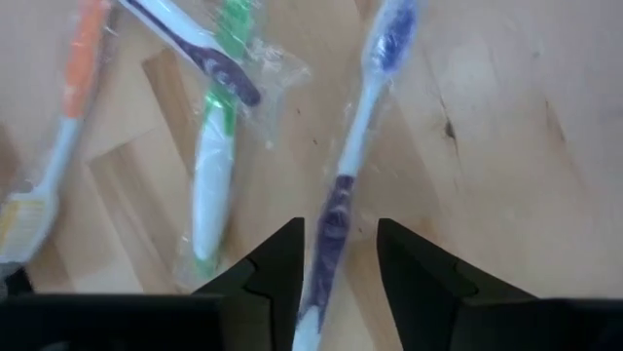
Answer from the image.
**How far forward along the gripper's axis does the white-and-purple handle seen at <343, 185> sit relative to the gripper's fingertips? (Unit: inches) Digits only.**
0.6

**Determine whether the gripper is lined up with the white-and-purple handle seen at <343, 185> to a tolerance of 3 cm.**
yes

